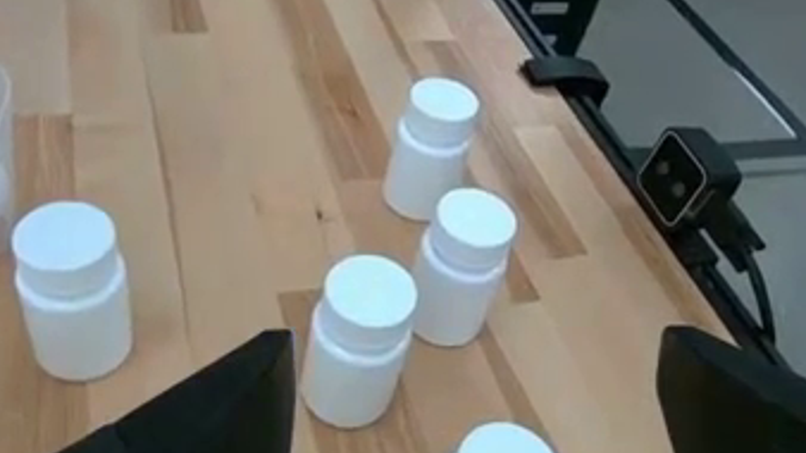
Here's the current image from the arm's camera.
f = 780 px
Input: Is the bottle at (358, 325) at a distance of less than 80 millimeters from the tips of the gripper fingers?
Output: No.
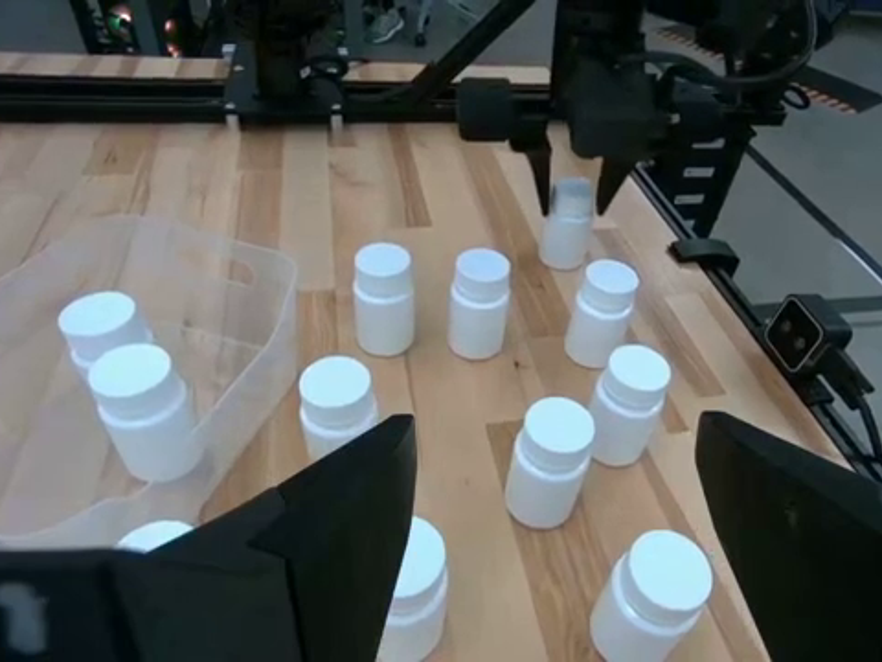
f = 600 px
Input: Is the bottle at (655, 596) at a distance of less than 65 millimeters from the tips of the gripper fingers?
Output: No.
